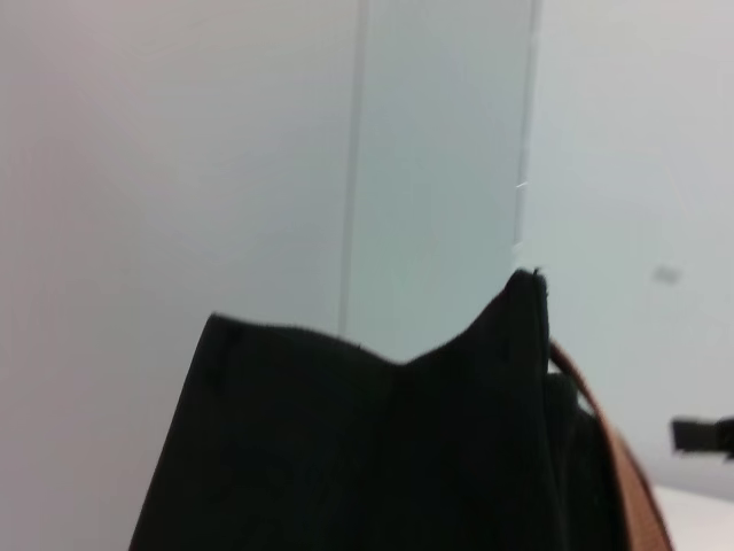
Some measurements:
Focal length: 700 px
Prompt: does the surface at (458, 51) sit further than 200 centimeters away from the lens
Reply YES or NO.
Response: NO

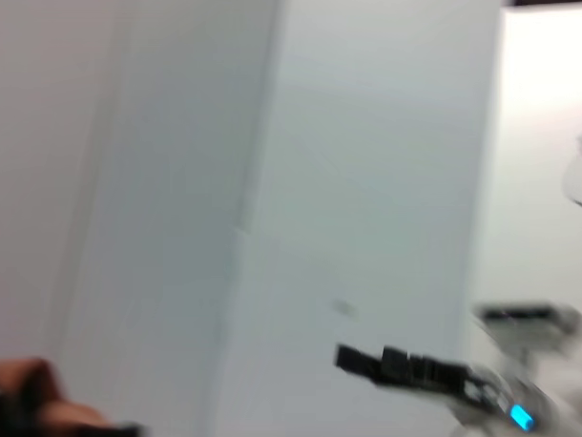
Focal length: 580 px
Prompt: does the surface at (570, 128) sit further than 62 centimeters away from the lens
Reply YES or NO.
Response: YES

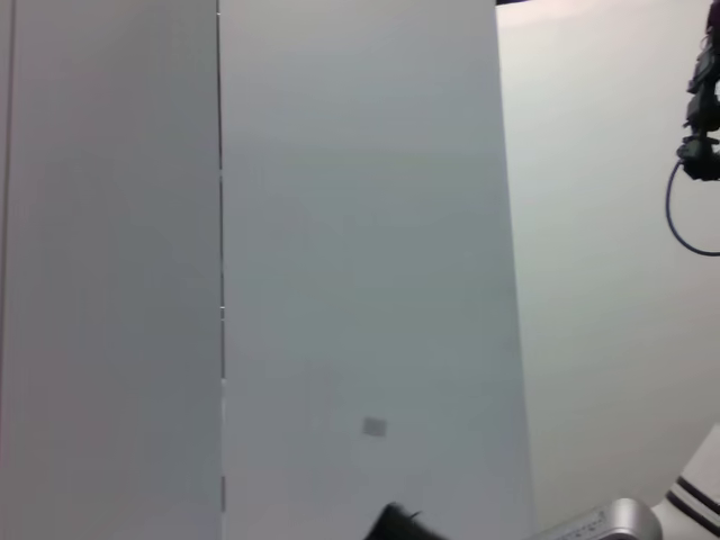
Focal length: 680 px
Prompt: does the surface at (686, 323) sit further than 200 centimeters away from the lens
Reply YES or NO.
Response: NO

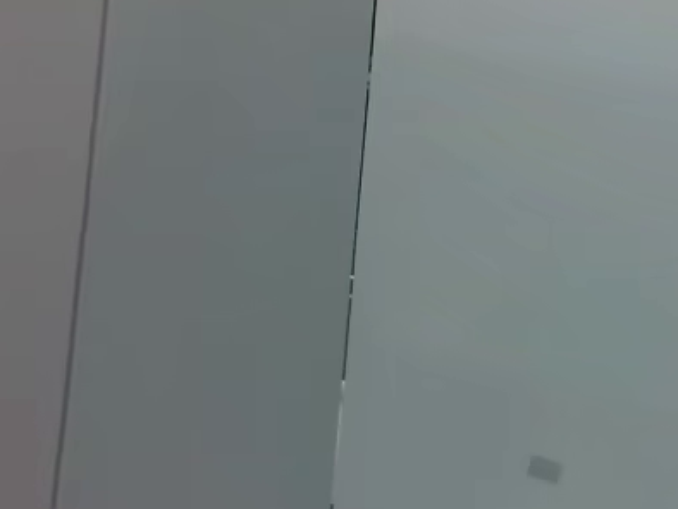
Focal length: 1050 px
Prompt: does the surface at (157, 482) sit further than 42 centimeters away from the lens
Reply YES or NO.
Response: YES

